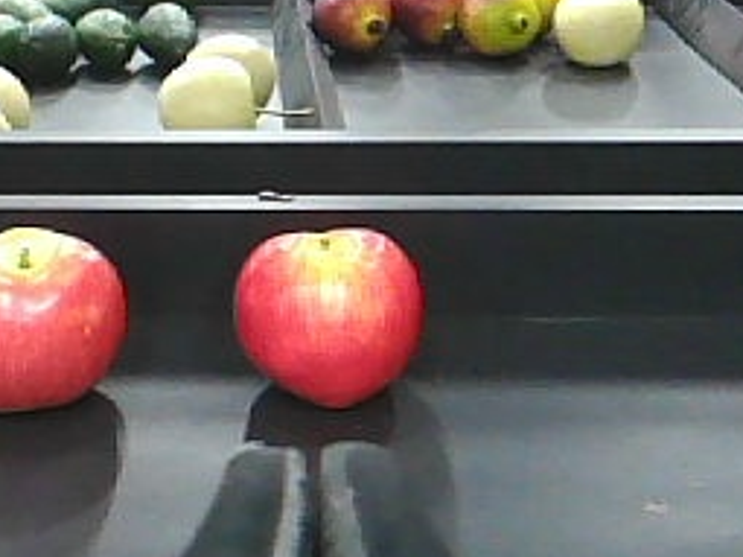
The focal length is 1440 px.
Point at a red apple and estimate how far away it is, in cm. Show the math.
Position in the image: (330, 304)
Edges: (237, 317), (421, 317)
Apparent size = 421 - 237 = 184 px
Actual size ~ 9.5 cm
Distance = focal length * actual size / apparent size = 1440 * 9.5 / 184 = 74.3 cm
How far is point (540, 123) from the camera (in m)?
1.20
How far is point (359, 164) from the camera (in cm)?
93.9
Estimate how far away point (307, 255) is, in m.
0.74
